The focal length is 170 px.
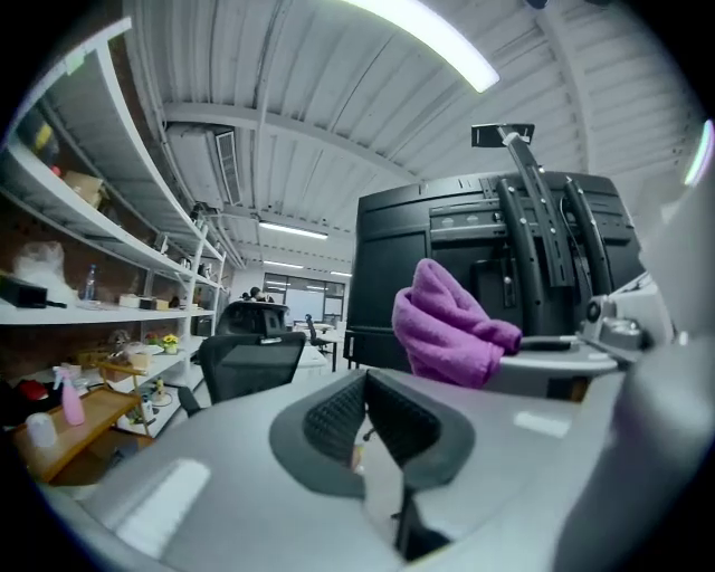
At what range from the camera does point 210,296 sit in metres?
2.59

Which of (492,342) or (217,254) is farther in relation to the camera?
(217,254)

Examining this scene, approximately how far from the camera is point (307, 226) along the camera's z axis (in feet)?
10.06

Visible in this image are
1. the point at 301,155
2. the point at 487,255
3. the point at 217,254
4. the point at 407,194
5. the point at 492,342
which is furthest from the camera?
the point at 217,254

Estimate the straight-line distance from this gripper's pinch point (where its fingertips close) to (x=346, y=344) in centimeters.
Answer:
47.4

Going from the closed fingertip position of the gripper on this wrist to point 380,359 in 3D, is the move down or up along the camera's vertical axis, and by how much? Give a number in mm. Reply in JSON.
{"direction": "down", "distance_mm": 162}

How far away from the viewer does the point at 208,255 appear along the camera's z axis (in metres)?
2.08

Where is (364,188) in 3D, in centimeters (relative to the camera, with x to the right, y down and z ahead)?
(7.2, -139.1, 217.0)

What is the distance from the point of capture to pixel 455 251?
45.9 centimetres

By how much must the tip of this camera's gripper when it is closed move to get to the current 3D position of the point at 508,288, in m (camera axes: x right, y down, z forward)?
(0.373, -0.049, 0.239)

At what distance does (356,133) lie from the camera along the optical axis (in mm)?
1343

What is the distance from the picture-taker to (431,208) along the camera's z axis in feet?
1.46

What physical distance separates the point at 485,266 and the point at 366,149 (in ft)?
6.00

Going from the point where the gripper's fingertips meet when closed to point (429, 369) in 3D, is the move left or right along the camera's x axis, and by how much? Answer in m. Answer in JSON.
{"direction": "right", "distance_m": 0.041}

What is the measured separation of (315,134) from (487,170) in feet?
6.56

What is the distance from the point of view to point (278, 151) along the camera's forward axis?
1507mm

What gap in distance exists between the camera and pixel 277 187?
2.11 m

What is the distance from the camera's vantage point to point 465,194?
1.581ft

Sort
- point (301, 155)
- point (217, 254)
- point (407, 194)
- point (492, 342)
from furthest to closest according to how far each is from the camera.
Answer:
point (217, 254), point (301, 155), point (407, 194), point (492, 342)

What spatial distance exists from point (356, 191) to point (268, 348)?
232.0 cm

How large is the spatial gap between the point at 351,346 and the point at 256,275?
4.22 m

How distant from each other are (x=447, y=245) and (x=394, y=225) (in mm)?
230

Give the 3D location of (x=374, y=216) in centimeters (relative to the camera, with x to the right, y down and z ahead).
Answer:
(6.0, -28.1, 63.6)

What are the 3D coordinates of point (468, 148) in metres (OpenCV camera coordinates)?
(1.164, -1.489, 1.306)

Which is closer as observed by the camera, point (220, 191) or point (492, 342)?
point (492, 342)

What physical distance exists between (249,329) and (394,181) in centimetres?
202.5

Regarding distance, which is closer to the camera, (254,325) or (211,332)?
(254,325)
